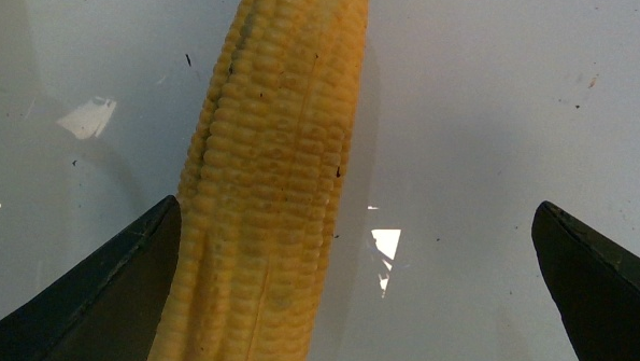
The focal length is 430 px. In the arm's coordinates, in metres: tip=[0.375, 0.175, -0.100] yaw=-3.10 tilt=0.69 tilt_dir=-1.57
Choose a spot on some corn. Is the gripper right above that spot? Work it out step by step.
Corn: pixel (272, 167)
Going straight down, the gripper lands at: (343, 209)
Offset right in the picture ≈ -0.021 m
Offset up in the picture ≈ 0.011 m
Picture right, in the arm's axes = (cos(yaw), sin(yaw)) = (cos(-3.10), sin(-3.10)) = (-0.999, -0.042)
Picture up, in the arm's axes = (-sin(yaw), cos(yaw)) = (0.042, -0.999)
Move = offset right × picture right + offset up × picture up = -0.021 × (-0.999, -0.042) + 0.011 × (0.042, -0.999) = (0.021, -0.010) m
Goal = tip + move = (0.375, 0.175) + (0.021, -0.010) = (0.396, 0.165) m
Distance to move = √(0.021² + (-0.010)²) = 0.023 m
Lined up (within 0.02 m)? 0.023 ≥ 0.02, so no
